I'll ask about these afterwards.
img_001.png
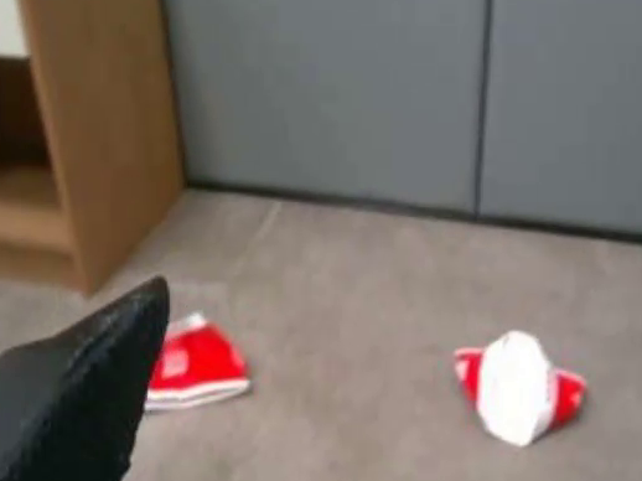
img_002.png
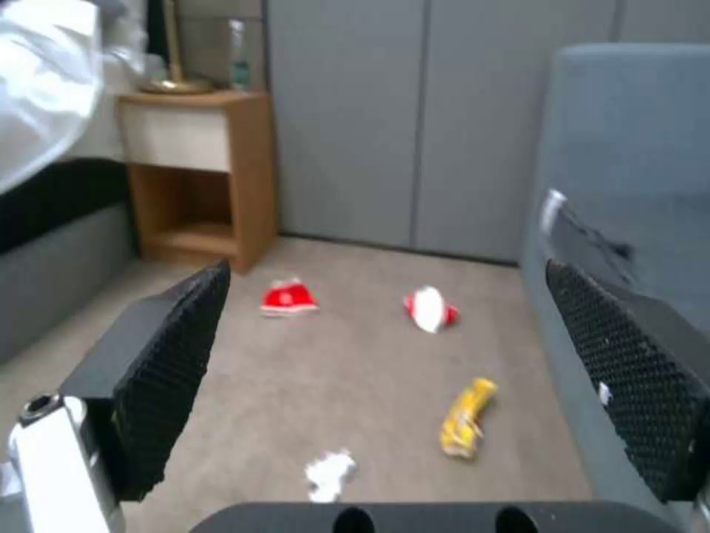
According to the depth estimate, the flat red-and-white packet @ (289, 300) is 1069 mm from the camera.
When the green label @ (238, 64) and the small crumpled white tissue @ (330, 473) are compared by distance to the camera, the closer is the small crumpled white tissue.
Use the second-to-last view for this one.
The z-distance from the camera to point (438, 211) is 1060 mm.
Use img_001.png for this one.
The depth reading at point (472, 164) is 1015 mm.
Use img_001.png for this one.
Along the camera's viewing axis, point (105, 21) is 921 mm out.
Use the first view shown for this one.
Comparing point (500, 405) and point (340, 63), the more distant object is point (340, 63).
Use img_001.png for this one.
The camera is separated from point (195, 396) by 731 mm.
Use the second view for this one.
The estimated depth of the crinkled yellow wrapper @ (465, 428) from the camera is 708 mm.
